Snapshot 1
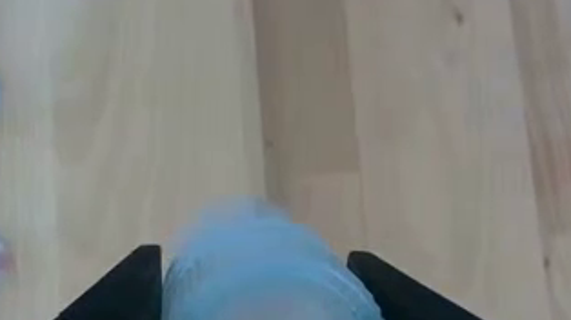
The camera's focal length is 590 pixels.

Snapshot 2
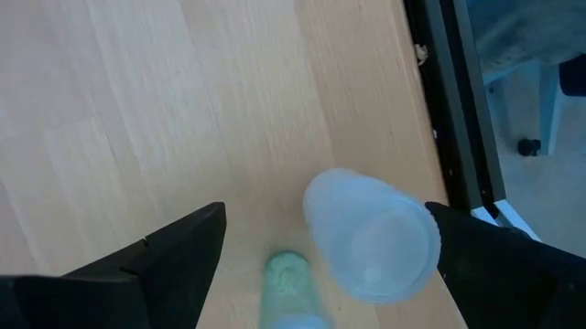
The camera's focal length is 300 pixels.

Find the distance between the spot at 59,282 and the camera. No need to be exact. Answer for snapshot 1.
0.27 metres.

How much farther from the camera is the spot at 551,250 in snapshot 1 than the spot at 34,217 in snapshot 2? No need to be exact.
0.21 metres.

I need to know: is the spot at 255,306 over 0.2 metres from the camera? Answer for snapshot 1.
No.

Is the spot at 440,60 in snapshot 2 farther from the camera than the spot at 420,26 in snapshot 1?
No.

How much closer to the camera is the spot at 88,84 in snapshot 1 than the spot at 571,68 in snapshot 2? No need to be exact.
0.21 metres.

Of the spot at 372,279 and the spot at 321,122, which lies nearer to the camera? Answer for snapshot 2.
The spot at 372,279.

